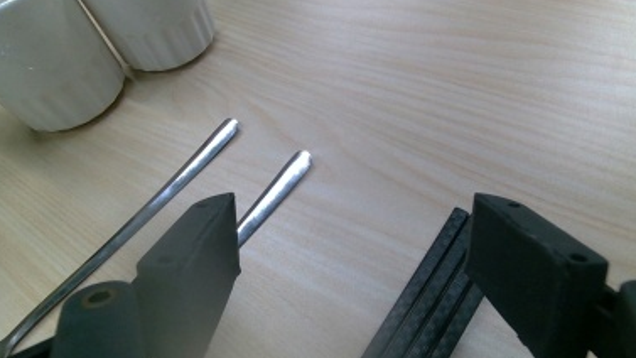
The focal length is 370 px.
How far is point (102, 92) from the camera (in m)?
0.20
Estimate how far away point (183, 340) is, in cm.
6.8
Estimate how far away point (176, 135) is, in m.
0.19
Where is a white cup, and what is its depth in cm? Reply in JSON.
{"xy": [157, 22], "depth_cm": 19.4}
